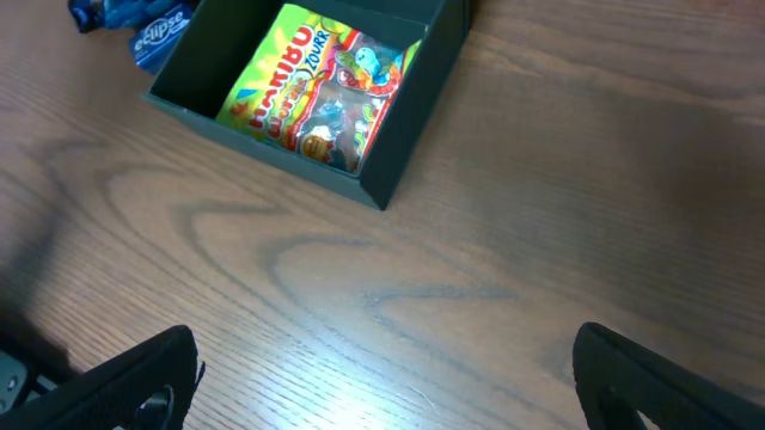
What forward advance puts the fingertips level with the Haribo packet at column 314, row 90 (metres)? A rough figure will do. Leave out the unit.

0.28

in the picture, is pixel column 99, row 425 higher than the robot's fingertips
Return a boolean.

false

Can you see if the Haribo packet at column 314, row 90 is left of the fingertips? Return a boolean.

true

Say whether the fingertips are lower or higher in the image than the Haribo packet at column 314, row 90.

lower

